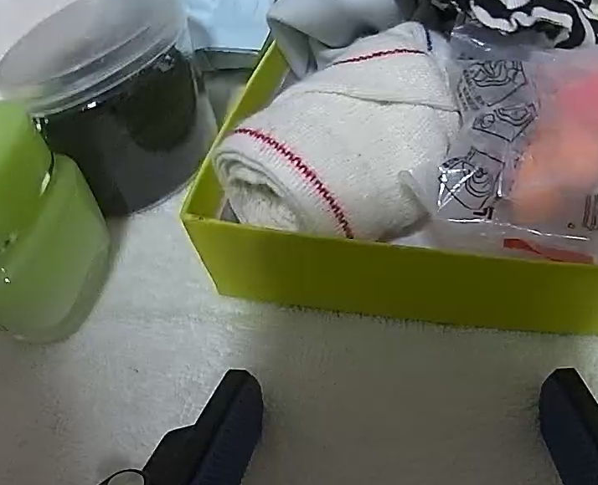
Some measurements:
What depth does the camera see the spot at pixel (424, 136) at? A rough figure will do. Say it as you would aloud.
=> Twelve centimetres.
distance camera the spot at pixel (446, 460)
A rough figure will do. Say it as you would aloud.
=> Eleven centimetres.
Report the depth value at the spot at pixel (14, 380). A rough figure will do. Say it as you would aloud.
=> Fourteen centimetres.
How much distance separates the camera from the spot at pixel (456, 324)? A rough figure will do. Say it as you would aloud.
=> Thirteen centimetres.
